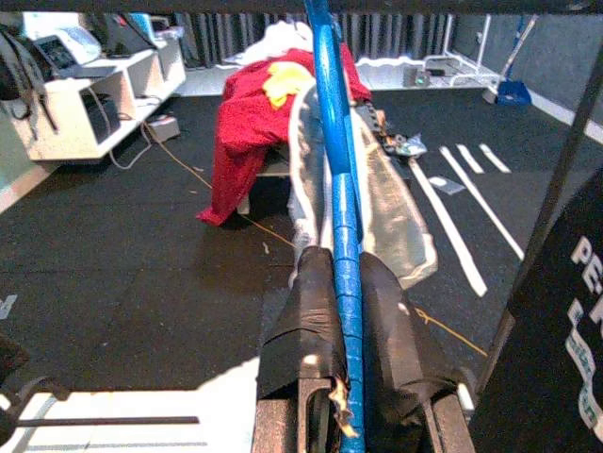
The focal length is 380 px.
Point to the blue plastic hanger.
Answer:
(333, 159)

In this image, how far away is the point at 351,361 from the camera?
0.076m

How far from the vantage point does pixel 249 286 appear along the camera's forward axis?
1236mm

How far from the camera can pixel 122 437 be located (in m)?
0.866

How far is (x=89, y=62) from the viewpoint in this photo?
2.001 m

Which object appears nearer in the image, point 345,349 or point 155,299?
point 345,349

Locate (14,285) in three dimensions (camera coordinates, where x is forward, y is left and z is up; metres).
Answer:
(1.255, 0.953, -0.210)

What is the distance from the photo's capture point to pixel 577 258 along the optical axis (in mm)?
394

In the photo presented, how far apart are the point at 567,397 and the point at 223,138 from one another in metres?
1.117

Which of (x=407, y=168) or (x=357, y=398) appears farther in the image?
(x=407, y=168)

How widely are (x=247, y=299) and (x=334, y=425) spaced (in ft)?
3.788

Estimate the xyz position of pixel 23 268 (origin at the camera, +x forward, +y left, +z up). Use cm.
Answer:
(132.2, 97.5, -16.2)

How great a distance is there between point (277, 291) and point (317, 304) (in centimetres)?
116.2

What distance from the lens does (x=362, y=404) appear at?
7.3 centimetres

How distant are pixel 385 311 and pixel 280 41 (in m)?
1.762

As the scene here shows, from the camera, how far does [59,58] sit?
181.5cm

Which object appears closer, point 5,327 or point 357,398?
point 357,398

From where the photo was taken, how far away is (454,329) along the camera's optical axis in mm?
1072
